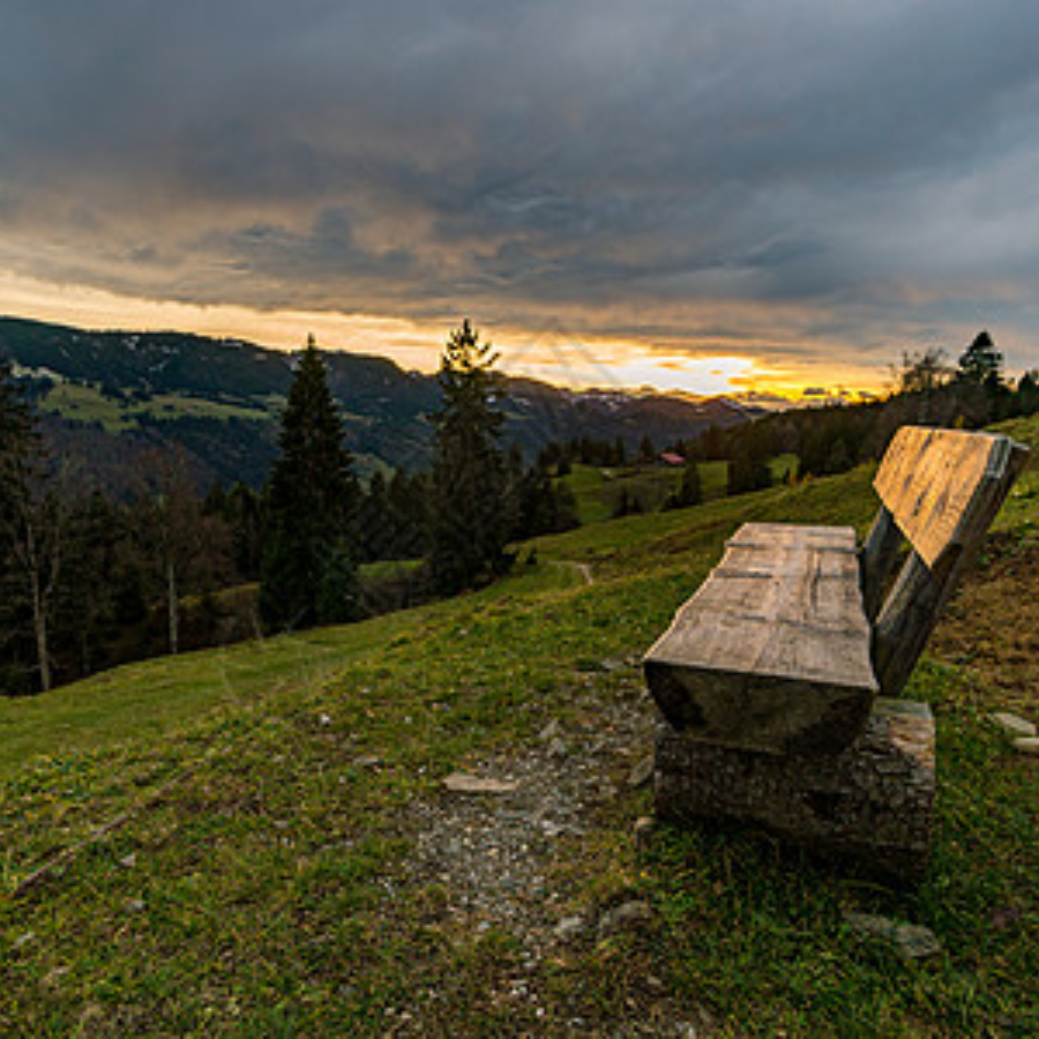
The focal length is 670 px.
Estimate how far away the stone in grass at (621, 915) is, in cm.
292.4
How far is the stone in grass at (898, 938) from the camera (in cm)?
272.1
